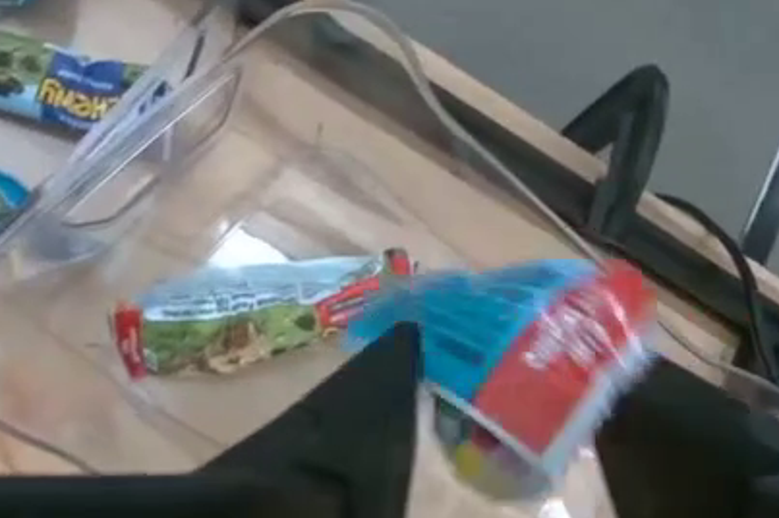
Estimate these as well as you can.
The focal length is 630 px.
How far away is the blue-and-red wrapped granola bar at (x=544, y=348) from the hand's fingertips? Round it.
2 cm
